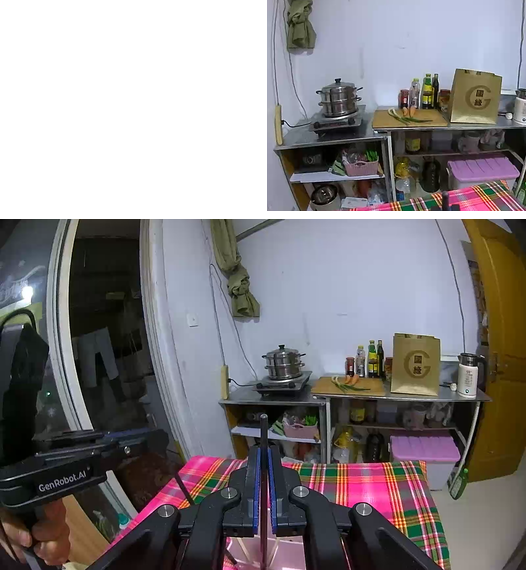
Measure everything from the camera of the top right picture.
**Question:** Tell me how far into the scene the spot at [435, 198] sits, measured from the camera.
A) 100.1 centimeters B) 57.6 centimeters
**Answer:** B

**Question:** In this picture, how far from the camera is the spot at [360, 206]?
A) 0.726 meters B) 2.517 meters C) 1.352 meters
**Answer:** C

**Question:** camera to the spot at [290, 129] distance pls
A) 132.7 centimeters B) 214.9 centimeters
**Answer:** A

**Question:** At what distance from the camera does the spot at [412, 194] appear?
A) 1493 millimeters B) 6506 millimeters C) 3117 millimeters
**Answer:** A

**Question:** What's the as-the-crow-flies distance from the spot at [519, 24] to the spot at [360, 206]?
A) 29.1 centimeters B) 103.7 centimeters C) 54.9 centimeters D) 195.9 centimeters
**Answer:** D

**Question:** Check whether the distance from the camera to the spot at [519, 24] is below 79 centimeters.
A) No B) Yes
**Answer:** A

